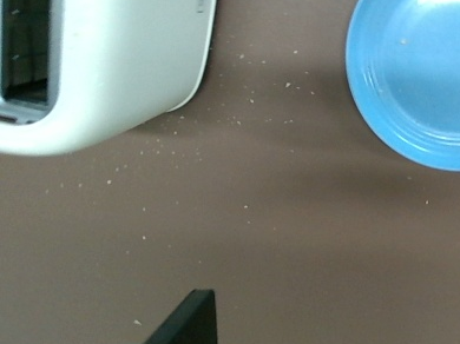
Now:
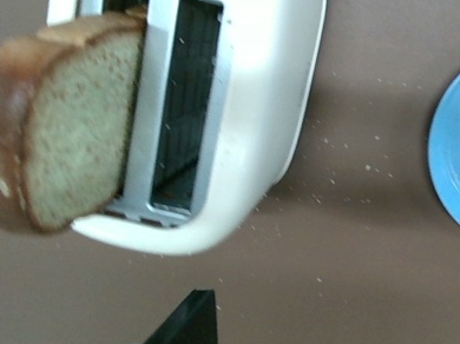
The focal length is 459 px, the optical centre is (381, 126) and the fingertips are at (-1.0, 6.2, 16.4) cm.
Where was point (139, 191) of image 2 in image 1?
out of view
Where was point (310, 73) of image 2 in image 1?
out of view
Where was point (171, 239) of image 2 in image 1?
[26, 136]
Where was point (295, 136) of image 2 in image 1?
[204, 48]
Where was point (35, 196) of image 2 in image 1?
out of view
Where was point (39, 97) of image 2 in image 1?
out of view
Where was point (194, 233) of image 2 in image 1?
[50, 129]
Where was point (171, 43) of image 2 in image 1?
out of view
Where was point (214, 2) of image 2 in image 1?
out of view
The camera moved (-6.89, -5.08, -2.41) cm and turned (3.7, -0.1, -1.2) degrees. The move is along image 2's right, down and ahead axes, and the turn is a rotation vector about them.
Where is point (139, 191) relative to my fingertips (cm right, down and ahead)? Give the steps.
Same point in image 1: out of view, so can't triangulate
Depth by eye ≈ 27.4 cm
Right of the camera ≈ -14.6 cm
Down from the camera ≈ 3.9 cm
From the fingertips = (right, down, depth) - fingertips = (-14.6, 3.9, 27.4) - (-1.0, 6.2, 16.4) = (-13.6, -2.3, 11.0) cm
Between the fingers? no
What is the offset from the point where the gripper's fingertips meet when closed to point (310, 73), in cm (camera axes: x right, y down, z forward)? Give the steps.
Same point in image 1: out of view, so can't triangulate
Depth by eye ≈ 39.5 cm
Right of the camera = (x - centre x) · depth / focal length = (310 - 381) · 39.5 / 459 = -6.1 cm
Down from the camera = (y - centre y) · depth / focal length = (73 - 126) · 39.5 / 459 = -4.6 cm
From the fingertips = (right, down, depth) - fingertips = (-6.1, -4.6, 39.5) - (-1.0, 6.2, 16.4) = (-5.1, -10.8, 23.1) cm
Between the fingers? no
